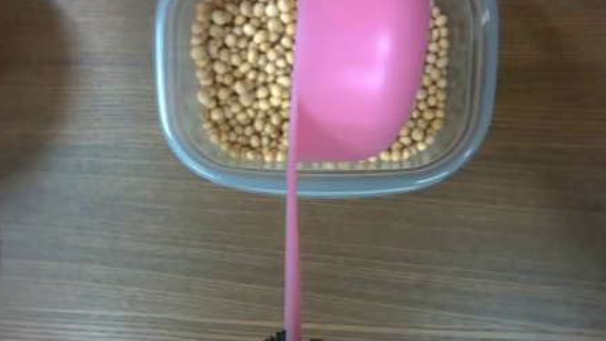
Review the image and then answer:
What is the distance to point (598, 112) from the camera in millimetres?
278

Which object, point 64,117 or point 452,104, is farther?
point 64,117

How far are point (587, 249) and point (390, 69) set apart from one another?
0.244 m

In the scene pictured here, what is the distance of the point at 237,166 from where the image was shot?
22.8cm

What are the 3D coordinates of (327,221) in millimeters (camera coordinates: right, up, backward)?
(16, -34, -293)

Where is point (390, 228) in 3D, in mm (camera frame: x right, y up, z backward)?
(57, -38, -291)

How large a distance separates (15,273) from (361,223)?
9.79 inches

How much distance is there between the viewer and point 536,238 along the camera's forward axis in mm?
286

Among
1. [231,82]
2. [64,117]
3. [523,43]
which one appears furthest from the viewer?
[64,117]

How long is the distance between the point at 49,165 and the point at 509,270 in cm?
31.7

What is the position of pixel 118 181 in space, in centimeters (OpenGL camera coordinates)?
(-12.6, -0.8, -29.9)

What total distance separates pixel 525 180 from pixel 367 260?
11.3cm

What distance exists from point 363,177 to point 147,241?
0.167 meters

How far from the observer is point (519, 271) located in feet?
0.947

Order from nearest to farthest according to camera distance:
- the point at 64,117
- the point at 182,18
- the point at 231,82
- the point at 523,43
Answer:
the point at 182,18
the point at 231,82
the point at 523,43
the point at 64,117

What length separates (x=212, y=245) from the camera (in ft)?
0.980

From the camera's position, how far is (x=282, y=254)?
29.7 cm

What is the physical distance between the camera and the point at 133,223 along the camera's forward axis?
0.301 meters

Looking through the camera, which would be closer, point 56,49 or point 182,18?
point 182,18

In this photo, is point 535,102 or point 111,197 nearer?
point 535,102

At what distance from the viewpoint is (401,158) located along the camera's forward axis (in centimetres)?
24.8

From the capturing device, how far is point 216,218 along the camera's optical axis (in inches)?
11.69

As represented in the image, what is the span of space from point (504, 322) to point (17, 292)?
342 mm
